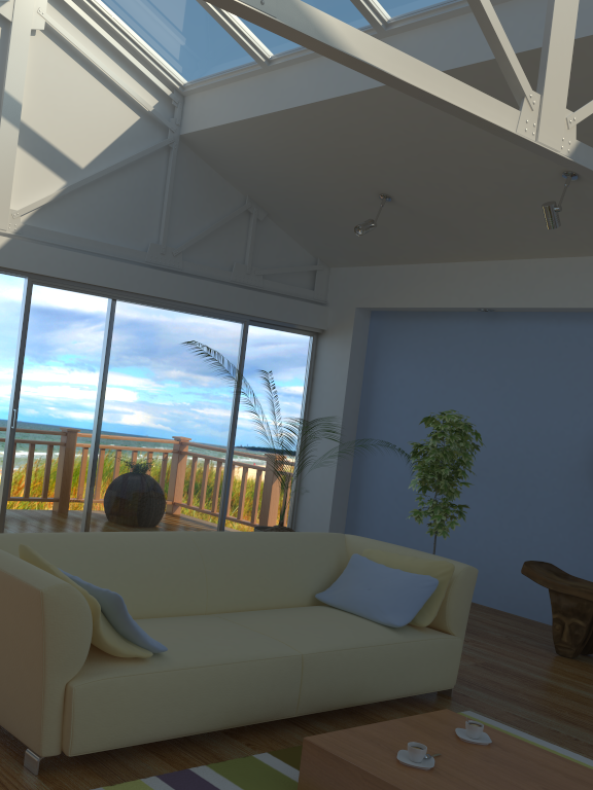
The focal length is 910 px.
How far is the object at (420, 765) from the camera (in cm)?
297.3
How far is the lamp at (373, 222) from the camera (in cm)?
653.3
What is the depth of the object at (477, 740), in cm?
326.1
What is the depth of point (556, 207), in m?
5.377
